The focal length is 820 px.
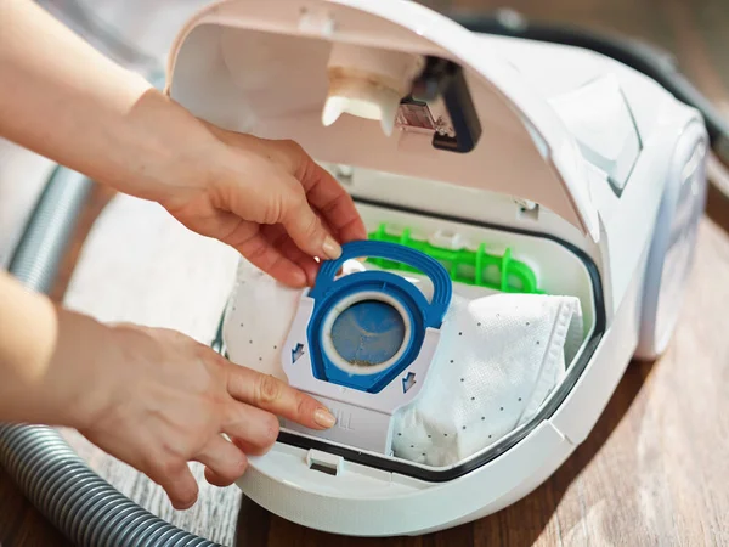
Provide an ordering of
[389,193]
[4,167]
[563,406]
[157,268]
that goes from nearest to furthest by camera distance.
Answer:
[563,406] < [389,193] < [157,268] < [4,167]

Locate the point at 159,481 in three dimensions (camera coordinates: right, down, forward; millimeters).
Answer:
(-151, 154, 605)

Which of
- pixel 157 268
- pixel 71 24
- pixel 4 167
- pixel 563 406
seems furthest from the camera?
pixel 71 24

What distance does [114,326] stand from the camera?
0.57 meters

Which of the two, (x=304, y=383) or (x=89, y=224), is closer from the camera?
(x=304, y=383)

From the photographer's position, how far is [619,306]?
74 cm

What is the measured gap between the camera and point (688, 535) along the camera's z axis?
2.46 ft

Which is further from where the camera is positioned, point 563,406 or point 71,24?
point 71,24

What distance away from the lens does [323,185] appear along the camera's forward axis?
743mm

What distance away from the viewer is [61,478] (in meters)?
0.74

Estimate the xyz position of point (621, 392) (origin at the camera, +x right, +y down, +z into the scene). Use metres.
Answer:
(0.28, 0.13, 0.89)

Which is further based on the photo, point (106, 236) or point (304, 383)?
point (106, 236)

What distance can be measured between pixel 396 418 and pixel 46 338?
0.97 feet

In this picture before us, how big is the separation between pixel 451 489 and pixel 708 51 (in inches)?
45.7

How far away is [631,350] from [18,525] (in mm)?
619

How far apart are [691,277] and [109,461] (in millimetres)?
726

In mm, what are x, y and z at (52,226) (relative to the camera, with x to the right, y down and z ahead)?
(-395, -59, 1039)

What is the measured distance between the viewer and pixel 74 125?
61 centimetres

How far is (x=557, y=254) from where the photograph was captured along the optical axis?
2.63 feet

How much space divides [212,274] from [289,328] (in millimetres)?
301

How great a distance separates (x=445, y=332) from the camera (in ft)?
2.35

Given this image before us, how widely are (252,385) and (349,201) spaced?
22 centimetres

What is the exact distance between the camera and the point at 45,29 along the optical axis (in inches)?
23.9
